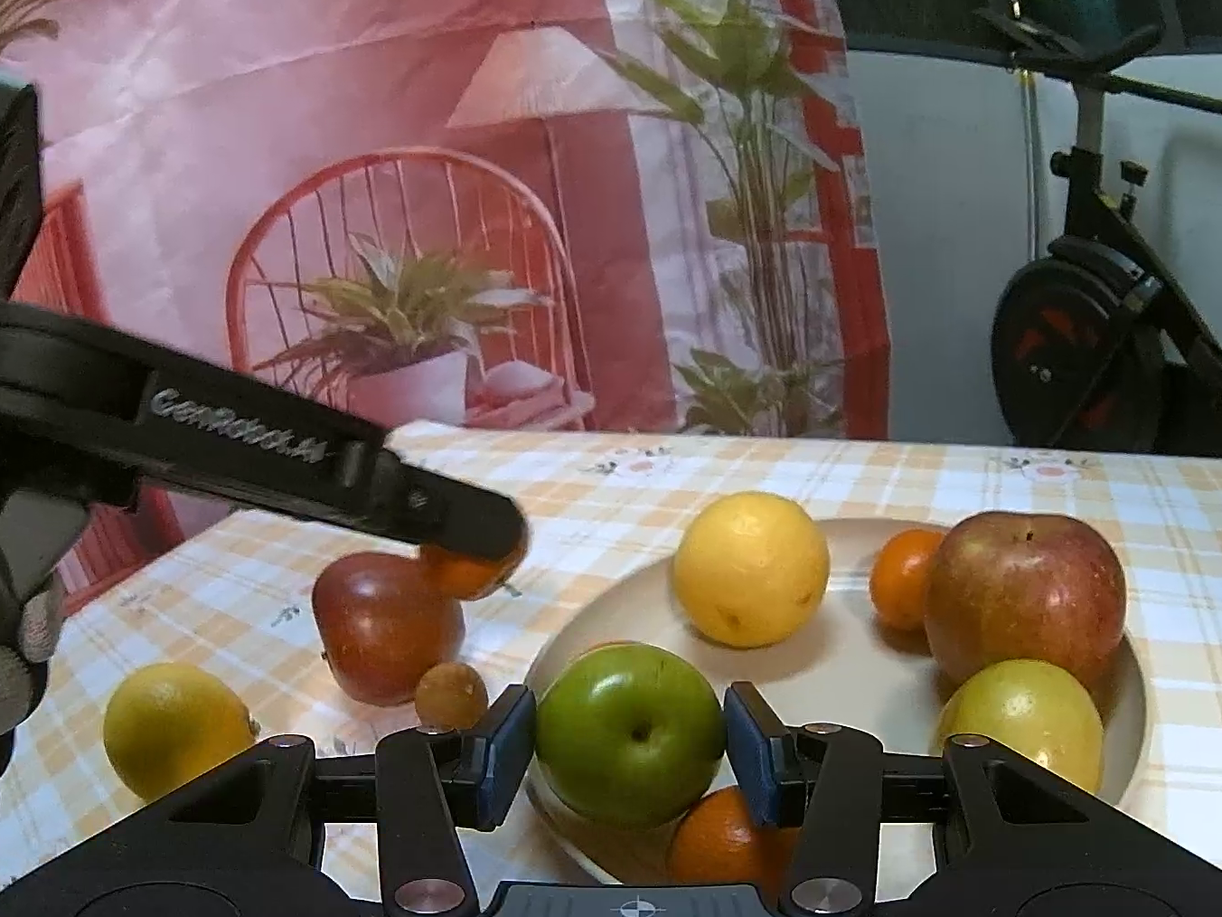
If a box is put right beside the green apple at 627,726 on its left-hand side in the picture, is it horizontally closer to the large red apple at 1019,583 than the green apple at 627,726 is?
No.
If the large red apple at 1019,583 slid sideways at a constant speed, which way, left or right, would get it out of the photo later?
Left.
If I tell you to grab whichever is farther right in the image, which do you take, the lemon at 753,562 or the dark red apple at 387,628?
The lemon.
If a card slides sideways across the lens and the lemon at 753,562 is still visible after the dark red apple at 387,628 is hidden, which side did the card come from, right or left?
Left.
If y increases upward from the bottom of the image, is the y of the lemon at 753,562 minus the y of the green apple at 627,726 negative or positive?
Positive.
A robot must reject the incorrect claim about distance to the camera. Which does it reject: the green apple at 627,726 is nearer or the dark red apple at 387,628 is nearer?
The dark red apple is nearer.
